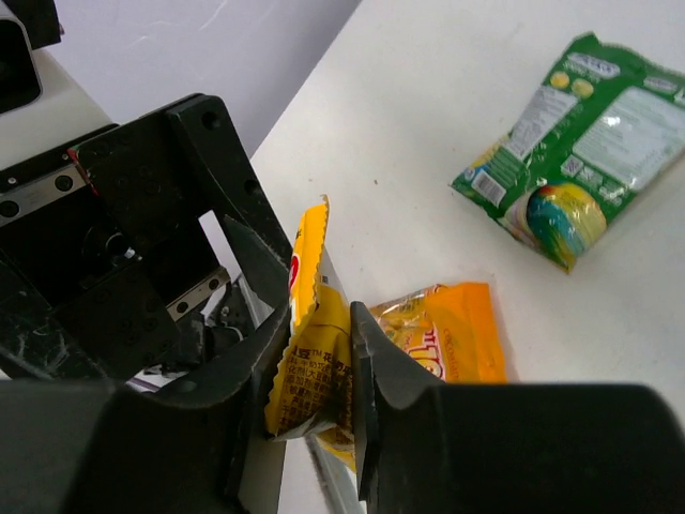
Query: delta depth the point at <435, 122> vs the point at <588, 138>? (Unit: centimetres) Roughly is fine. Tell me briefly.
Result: Roughly 14 centimetres farther from the camera.
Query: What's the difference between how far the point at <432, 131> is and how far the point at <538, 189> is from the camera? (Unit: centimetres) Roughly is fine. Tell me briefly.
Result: Estimated 12 centimetres.
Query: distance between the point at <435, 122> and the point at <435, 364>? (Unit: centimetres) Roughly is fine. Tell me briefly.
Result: approx 27 centimetres
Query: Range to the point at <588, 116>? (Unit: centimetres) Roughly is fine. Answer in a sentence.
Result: It's roughly 31 centimetres from the lens.
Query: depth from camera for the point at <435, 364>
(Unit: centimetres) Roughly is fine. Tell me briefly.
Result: Somewhere near 32 centimetres.
